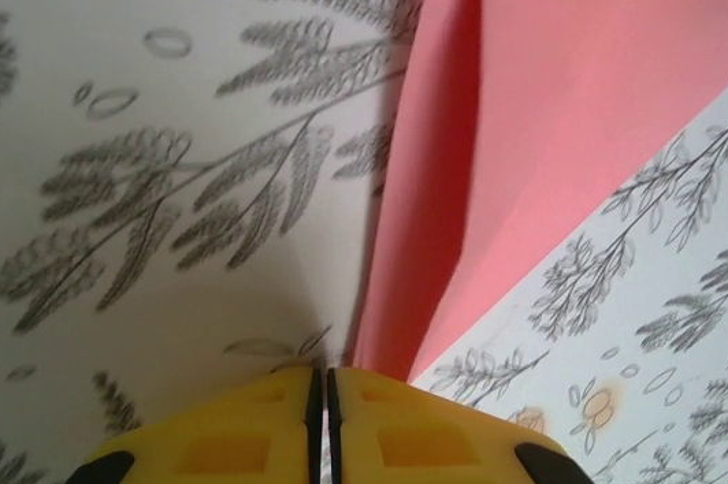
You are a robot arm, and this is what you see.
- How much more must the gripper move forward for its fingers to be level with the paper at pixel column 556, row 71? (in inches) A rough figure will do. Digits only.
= 1
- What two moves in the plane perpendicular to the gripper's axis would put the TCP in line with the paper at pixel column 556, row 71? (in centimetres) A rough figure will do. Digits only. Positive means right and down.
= [+4, -5]
